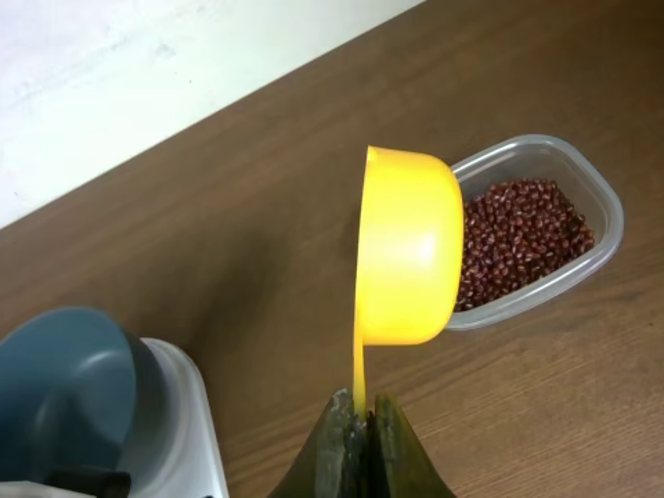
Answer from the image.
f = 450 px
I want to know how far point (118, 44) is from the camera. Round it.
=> 48 centimetres.
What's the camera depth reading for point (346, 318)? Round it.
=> 40 centimetres.
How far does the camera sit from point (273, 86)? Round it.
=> 57 centimetres.
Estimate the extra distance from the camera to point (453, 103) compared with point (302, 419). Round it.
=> 9 centimetres.
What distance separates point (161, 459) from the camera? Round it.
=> 36 centimetres.
